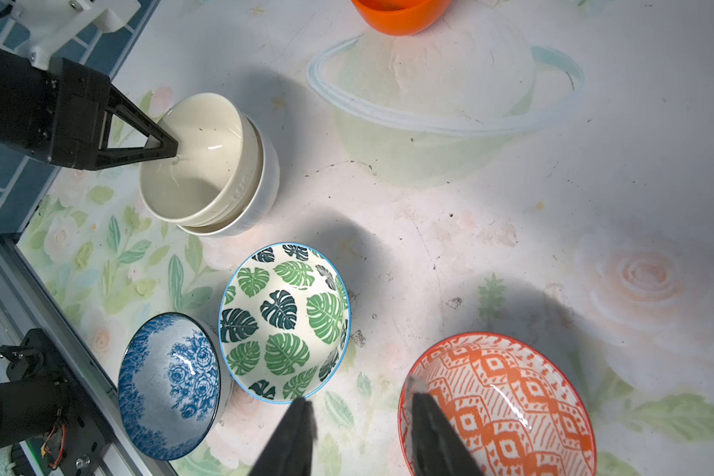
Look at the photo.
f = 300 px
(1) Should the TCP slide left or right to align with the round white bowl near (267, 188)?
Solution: Easy: left.
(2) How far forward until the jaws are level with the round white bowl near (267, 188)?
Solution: It's 205 mm.
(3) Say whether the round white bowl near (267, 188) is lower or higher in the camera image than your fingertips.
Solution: The round white bowl near (267, 188) is higher in the camera image.
